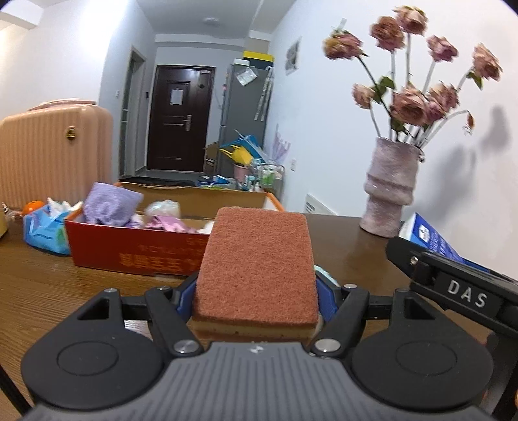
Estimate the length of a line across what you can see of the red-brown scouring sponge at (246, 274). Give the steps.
True size ≈ 6.4 cm
Endpoints: (198, 274), (315, 274)
Size in pixels = 315 - 198 = 117 px
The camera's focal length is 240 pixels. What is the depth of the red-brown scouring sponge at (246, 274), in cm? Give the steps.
Depth = focal length × true size / size in pixels = 240 × 6.4 / 117 = 13.1 cm
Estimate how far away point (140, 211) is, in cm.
47.5
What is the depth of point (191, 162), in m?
4.582
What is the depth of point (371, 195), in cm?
57.2
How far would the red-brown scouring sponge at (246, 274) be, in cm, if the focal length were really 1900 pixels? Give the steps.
Depth = focal length × true size / size in pixels = 1900 × 6.4 / 117 = 103.9 cm
